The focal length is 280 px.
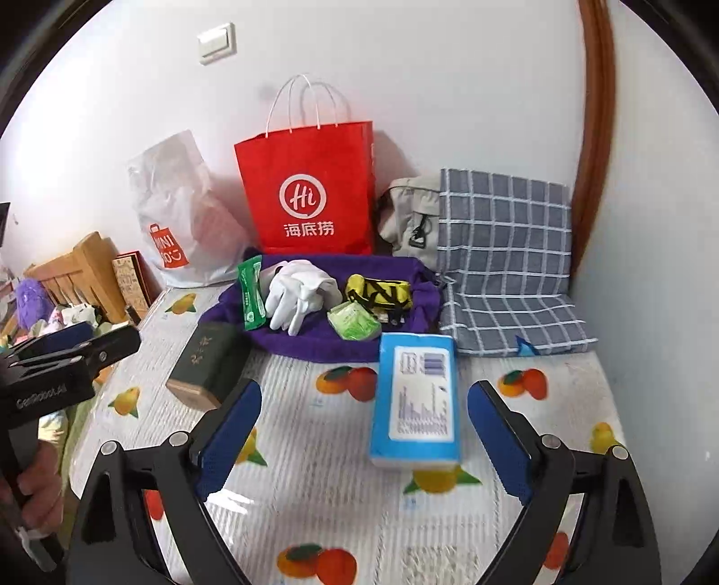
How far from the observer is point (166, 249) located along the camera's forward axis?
0.428m

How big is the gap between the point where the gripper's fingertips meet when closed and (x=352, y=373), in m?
0.247

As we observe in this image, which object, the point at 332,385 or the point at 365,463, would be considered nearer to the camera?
the point at 365,463

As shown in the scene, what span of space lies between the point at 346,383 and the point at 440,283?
22.0 cm

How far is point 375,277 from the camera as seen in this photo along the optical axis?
0.504m

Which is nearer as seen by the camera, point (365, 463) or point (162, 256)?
point (365, 463)

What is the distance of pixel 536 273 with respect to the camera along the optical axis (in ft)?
1.397

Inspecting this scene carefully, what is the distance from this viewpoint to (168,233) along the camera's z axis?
40.2 cm

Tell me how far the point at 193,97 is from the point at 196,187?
274 millimetres

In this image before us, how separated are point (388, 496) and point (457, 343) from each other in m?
0.215

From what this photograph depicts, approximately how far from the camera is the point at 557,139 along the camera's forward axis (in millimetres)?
411

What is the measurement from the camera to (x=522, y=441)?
0.220 feet

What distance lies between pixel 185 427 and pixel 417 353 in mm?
334

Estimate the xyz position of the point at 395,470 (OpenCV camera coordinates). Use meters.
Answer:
(0.034, 0.181, 0.268)

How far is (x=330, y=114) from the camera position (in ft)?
1.458

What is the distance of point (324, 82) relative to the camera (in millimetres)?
399

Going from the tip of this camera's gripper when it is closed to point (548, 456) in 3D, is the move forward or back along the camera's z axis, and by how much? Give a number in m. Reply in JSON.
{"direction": "back", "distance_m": 0.071}

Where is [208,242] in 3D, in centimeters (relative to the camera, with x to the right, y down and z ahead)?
(-29.3, -11.9, 44.9)

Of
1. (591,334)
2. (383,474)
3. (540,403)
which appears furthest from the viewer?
(591,334)

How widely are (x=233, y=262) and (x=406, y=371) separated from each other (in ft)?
1.350

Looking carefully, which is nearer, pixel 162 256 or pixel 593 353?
pixel 593 353

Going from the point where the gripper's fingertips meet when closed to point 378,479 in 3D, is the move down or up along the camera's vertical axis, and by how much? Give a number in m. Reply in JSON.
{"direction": "down", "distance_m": 0.153}

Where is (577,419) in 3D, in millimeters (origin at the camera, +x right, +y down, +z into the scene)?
(295, 156, 277)

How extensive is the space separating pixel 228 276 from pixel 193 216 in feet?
0.501

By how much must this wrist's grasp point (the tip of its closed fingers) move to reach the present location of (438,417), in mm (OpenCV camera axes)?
(72, 75, 127)

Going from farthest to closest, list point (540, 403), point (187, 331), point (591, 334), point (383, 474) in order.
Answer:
point (187, 331) → point (591, 334) → point (540, 403) → point (383, 474)

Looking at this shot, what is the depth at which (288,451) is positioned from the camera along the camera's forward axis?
0.290 metres
